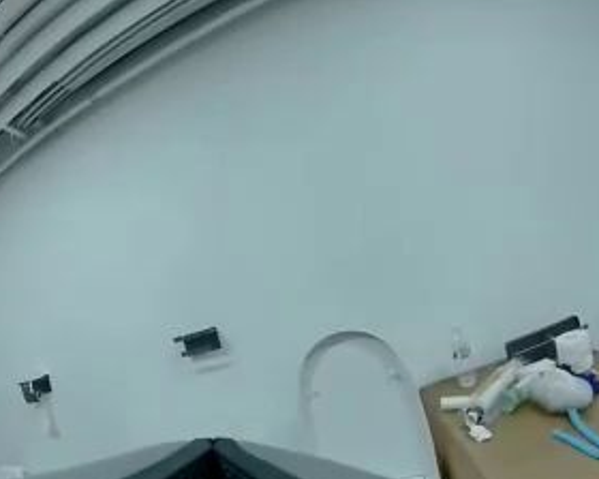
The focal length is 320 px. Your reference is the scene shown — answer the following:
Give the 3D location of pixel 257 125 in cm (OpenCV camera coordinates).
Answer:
(-16.6, -49.4, 136.9)

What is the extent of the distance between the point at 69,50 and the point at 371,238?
1582 millimetres

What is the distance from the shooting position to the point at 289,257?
50.05 inches

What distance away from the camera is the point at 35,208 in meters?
1.512

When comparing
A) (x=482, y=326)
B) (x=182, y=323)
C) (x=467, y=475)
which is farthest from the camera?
(x=182, y=323)

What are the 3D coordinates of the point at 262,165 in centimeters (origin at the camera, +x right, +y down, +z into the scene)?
(-14.9, -30.9, 134.1)

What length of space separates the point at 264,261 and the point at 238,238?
14.7 centimetres

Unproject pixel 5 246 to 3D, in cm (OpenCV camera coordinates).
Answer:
(-183.2, -1.3, 152.2)

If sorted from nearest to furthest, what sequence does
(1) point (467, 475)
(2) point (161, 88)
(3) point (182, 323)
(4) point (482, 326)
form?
1. (1) point (467, 475)
2. (4) point (482, 326)
3. (3) point (182, 323)
4. (2) point (161, 88)

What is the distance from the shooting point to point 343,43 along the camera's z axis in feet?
4.494

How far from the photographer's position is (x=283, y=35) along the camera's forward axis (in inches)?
55.87

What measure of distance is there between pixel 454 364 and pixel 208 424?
3.307ft

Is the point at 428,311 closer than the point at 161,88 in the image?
Yes

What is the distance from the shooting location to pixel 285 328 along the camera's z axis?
123.4 centimetres

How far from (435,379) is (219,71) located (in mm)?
1598

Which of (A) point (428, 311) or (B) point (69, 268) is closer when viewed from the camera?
(A) point (428, 311)

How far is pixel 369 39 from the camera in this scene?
4.455ft

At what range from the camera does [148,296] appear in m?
1.331

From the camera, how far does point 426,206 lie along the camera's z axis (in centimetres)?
122.6

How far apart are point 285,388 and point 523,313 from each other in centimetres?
94.7

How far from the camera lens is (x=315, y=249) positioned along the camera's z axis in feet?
4.139

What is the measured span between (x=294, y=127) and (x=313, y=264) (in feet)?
1.876
